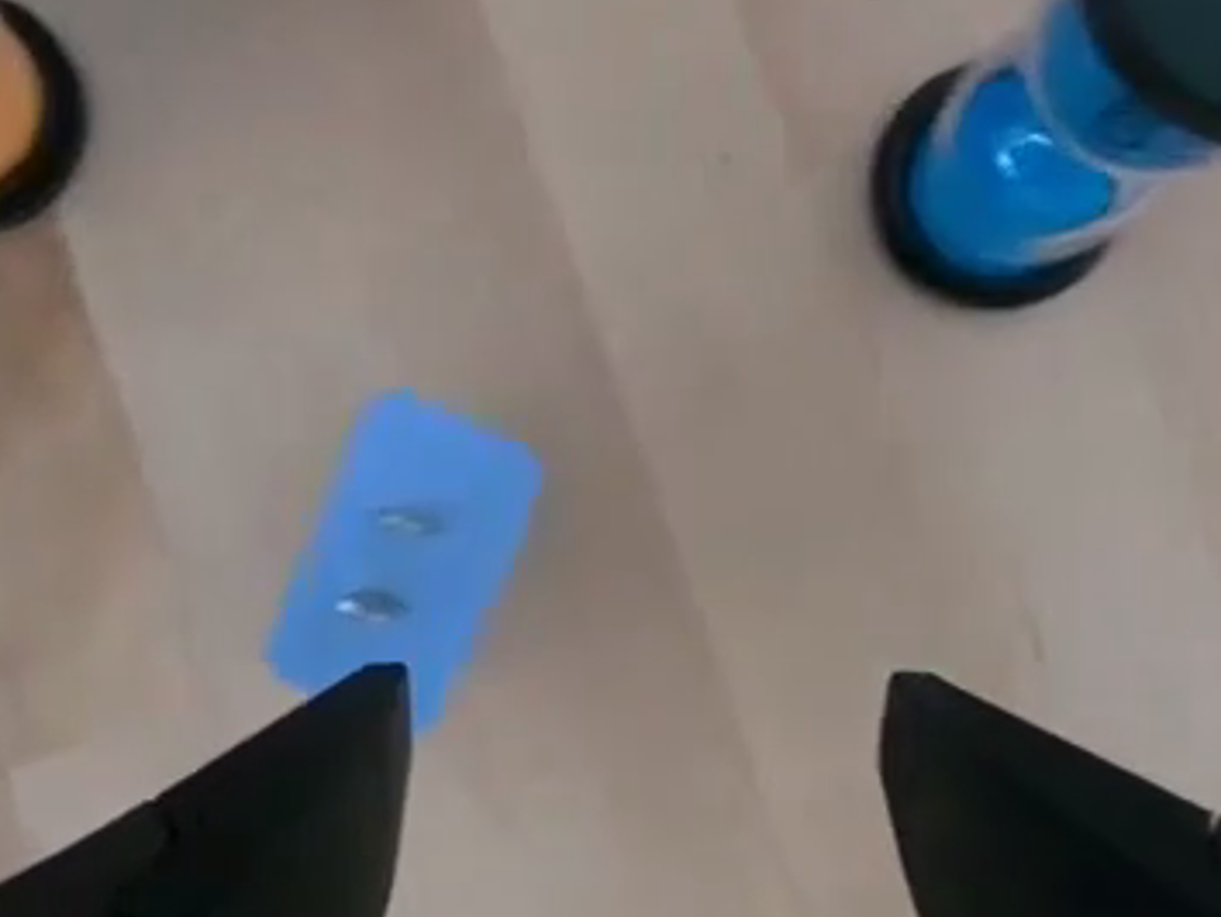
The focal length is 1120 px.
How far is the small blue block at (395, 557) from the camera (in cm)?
16.0
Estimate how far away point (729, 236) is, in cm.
21.4
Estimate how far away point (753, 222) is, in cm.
21.4
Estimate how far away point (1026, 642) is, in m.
0.21
